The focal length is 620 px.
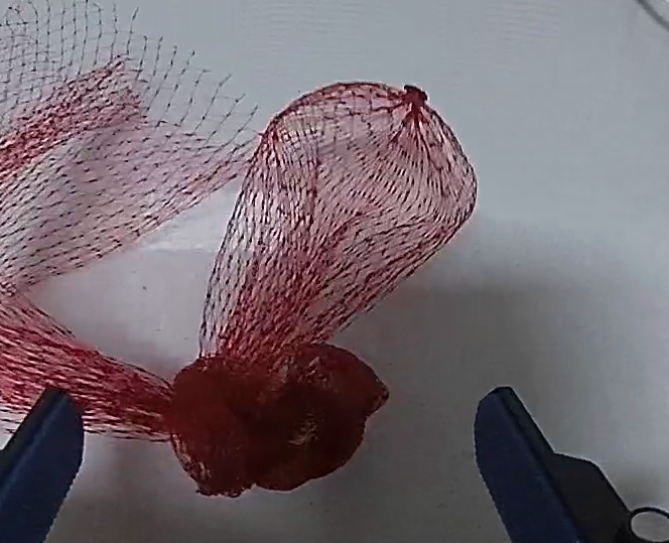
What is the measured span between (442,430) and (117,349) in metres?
0.09

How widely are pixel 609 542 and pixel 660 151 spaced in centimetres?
18.1

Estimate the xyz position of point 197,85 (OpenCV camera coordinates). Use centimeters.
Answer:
(-5.0, -6.9, 21.9)

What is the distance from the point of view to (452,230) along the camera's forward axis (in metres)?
0.18

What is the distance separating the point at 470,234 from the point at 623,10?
0.592 feet

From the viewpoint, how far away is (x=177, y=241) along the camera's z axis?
0.18 metres

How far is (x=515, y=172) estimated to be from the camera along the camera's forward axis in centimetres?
19.7

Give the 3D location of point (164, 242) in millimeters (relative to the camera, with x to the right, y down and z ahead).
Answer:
(-49, -8, 176)

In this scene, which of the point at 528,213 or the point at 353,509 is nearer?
the point at 353,509

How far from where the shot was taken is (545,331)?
0.535 ft

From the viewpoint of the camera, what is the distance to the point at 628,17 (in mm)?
265

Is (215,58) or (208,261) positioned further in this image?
(215,58)

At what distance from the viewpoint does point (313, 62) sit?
227mm

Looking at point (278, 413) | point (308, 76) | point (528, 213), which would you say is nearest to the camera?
point (278, 413)

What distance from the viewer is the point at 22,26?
0.24m

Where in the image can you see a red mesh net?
[169,239]

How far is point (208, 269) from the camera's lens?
171mm
